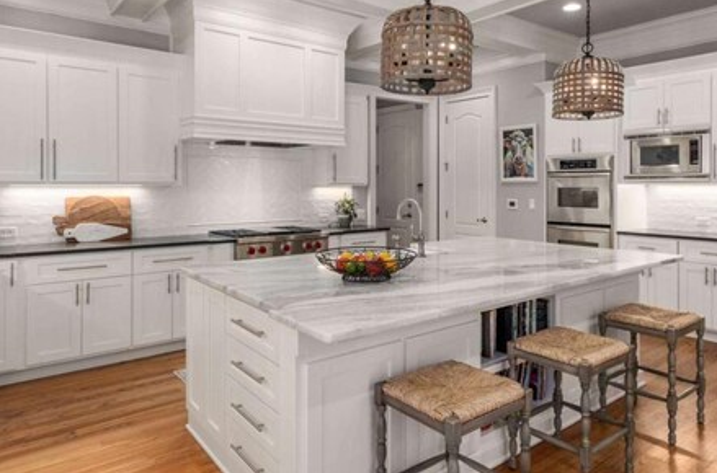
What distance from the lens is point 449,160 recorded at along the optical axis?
6595 mm

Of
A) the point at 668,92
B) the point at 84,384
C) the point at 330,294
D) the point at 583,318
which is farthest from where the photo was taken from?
the point at 668,92

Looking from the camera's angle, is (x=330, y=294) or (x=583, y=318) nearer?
(x=330, y=294)

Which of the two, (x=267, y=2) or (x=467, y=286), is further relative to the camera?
(x=267, y=2)

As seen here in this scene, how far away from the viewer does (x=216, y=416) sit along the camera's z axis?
269cm

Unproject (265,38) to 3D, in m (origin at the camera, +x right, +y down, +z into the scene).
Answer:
(-0.75, -1.60, 4.37)

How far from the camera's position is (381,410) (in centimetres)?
204

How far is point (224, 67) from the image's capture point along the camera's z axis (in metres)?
4.24

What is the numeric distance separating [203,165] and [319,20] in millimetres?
1635

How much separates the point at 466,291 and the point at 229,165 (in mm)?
3379

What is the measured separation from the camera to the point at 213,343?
2.64 meters

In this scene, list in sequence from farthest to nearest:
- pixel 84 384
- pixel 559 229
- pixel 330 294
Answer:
pixel 559 229, pixel 84 384, pixel 330 294

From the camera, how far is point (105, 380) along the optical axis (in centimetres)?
392

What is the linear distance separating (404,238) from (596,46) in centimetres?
308

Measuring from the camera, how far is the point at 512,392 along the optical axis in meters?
1.96

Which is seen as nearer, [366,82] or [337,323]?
[337,323]

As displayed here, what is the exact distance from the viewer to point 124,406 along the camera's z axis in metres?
3.47

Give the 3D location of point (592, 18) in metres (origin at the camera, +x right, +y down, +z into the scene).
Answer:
(2.24, -2.09, 5.00)

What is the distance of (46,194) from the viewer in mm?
4323

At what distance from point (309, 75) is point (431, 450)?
334cm

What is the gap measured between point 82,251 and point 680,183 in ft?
15.9

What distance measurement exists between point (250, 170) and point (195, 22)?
151 cm

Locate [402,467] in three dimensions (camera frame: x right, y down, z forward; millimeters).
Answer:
(179, 905, 2235)
